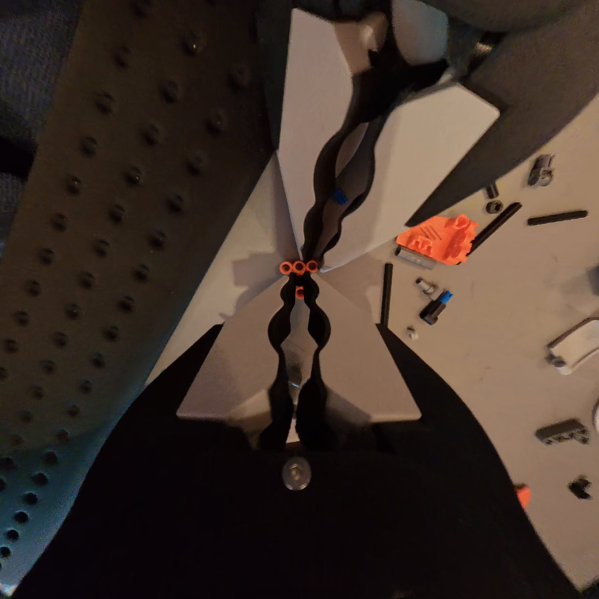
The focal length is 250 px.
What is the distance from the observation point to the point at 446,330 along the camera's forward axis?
169 millimetres

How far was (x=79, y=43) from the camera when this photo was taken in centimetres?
11.3

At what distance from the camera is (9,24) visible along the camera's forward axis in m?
0.102

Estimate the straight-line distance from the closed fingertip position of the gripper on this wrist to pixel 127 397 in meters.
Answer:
0.143

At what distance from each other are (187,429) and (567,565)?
0.365m

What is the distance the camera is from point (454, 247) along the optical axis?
0.148m

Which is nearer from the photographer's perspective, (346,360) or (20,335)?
(346,360)

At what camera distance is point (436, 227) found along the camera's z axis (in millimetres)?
150

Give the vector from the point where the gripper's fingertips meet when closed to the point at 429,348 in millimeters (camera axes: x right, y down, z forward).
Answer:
(89, 48, 20)

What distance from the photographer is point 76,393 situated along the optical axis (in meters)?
0.159

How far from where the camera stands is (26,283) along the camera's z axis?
0.142 m

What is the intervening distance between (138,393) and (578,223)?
308 millimetres

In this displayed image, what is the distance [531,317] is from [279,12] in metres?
0.208

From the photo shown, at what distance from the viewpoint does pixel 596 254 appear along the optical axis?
15.6cm

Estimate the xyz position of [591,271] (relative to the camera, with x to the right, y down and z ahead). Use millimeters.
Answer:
(184, -17, 158)

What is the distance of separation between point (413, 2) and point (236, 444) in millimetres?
126

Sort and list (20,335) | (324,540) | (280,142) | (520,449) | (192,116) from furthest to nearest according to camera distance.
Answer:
1. (520,449)
2. (20,335)
3. (192,116)
4. (280,142)
5. (324,540)

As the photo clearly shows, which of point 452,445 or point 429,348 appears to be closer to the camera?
point 452,445

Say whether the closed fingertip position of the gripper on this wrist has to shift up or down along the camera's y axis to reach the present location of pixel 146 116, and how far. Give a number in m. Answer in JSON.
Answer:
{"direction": "up", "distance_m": 0.073}

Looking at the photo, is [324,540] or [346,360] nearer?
[324,540]

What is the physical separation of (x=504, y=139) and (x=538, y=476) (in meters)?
0.260

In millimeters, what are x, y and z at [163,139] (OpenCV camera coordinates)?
(-67, -79, 123)

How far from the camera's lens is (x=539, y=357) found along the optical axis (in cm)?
17.3

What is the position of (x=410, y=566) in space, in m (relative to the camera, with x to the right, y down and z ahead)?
(0.017, 0.041, 0.039)

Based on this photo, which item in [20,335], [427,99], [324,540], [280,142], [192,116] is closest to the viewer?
[324,540]

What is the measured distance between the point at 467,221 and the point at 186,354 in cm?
15.6

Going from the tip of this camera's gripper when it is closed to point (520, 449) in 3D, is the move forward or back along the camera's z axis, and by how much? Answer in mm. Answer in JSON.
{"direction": "forward", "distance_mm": 39}
